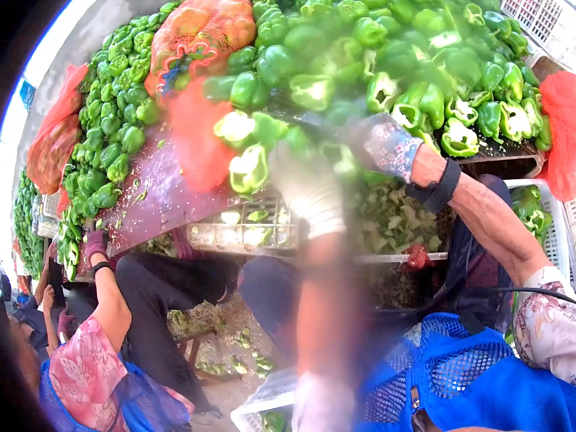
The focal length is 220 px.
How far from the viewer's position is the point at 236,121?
1.439ft

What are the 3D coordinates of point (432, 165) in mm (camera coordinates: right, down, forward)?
(176, -65, 227)

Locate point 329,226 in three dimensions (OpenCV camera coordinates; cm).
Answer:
(6.3, 1.5, 33.2)

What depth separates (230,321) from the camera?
769mm

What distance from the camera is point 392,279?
2.104 ft

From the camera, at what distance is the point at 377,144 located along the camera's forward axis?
0.253 m

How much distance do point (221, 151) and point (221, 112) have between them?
0.333 ft

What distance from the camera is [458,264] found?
0.321 m

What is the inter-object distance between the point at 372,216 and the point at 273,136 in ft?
1.162

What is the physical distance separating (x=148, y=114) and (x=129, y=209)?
0.309m

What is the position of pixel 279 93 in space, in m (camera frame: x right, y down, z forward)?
(-0.032, -0.296, 0.479)

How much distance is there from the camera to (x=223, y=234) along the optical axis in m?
0.470

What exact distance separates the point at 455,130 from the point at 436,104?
0.213ft

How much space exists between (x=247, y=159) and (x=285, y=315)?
0.285 metres

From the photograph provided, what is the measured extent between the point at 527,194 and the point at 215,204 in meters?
0.807

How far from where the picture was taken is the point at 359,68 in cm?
40.4

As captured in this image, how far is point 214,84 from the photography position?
447mm

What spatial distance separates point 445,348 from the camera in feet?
0.798
